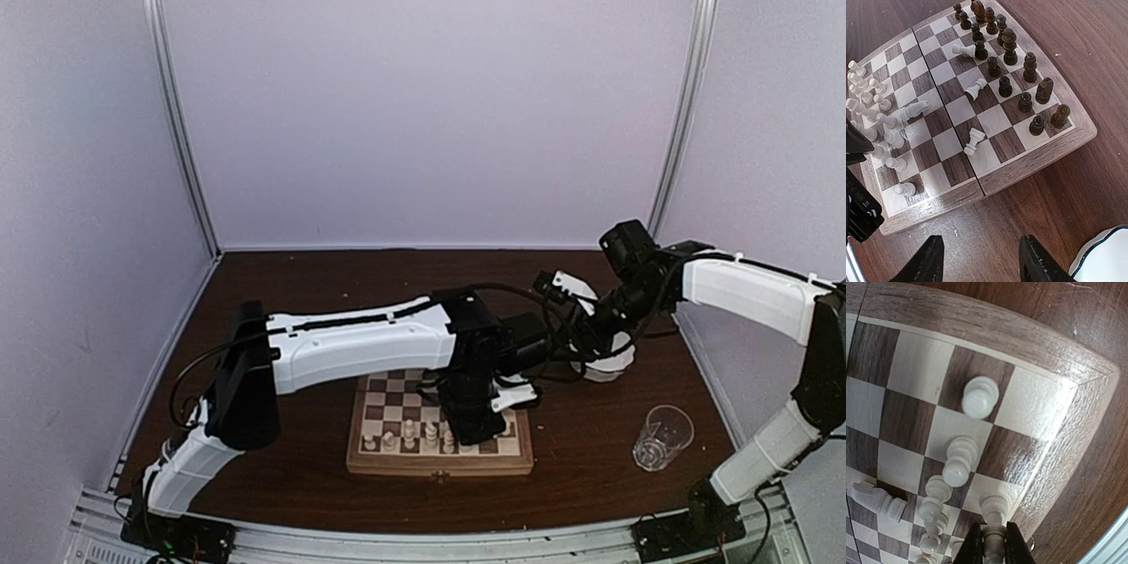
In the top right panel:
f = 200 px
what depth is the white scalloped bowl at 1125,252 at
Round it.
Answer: 6 inches from the camera.
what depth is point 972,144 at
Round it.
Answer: 8 inches from the camera.
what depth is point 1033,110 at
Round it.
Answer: 8 inches from the camera.
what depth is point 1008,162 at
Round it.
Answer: 8 inches from the camera.
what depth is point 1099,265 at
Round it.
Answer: 6 inches from the camera.
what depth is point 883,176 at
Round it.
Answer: 9 inches from the camera.
